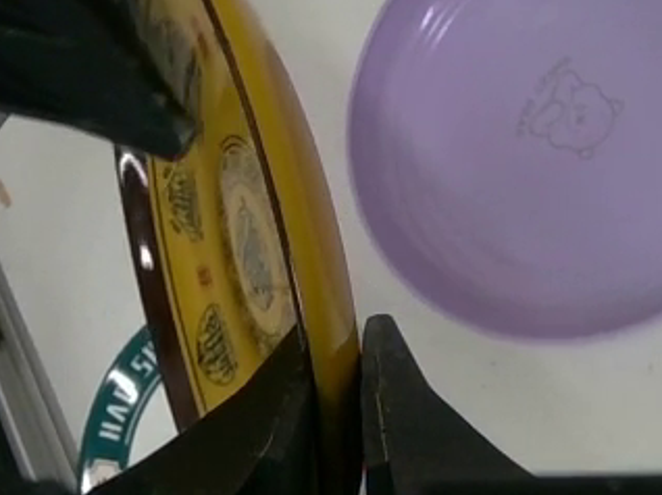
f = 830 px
- I need the actual distance from the spot at (48, 115) to the spot at (498, 190), not the on-screen one. (in metres)
- 0.202 m
- Can you tell how far the spot at (48, 115) is from the camera? (in metres)
- 0.199 m
- distance from camera to the spot at (155, 285)? (in metres)
- 0.236 m
- which one closer to camera, the spot at (640, 292) or the spot at (5, 348)?
- the spot at (640, 292)
